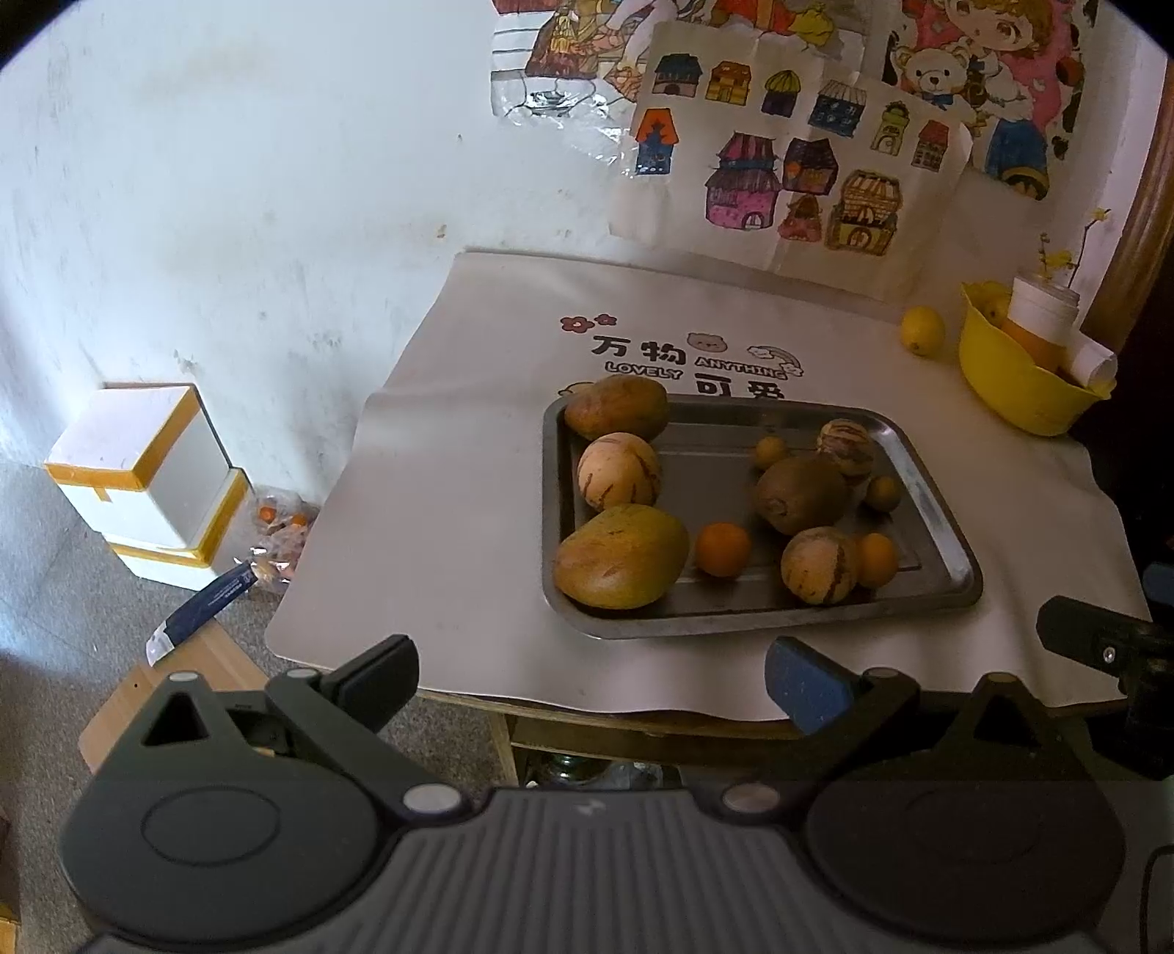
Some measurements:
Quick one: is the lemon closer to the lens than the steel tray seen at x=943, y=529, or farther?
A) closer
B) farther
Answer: B) farther
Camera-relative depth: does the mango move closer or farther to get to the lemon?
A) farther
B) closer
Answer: A) farther
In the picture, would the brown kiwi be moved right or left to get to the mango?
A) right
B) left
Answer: B) left
